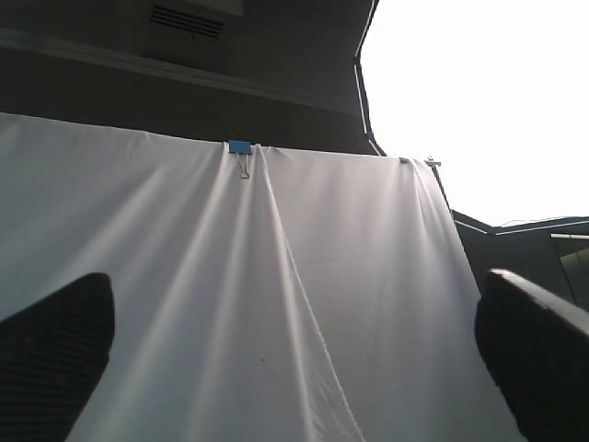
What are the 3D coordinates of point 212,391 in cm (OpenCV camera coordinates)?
(-8.2, 19.6, 46.9)

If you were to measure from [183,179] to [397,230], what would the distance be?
305 mm

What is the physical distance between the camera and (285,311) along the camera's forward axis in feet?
1.74

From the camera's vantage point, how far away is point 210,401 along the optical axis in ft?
1.52

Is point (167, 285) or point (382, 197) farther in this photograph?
point (382, 197)

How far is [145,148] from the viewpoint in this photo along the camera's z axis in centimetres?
59.1

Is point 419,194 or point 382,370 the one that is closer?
point 382,370

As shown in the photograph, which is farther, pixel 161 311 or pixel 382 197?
pixel 382 197

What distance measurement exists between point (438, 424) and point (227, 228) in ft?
1.12

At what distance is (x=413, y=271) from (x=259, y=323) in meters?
0.23

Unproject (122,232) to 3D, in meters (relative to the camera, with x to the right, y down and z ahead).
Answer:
(-0.196, 0.037, 0.527)

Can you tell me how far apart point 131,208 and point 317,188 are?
250 mm

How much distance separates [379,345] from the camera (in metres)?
0.56

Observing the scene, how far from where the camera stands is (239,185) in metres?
0.61

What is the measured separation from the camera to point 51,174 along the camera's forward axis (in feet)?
1.76

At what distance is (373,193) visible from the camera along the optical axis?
0.67m

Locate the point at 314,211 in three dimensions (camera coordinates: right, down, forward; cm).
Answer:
(3.0, 1.4, 61.9)

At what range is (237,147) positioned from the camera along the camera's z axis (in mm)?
641

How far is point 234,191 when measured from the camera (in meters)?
0.60

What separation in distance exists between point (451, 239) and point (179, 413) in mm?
423

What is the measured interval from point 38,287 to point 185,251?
15.3 cm
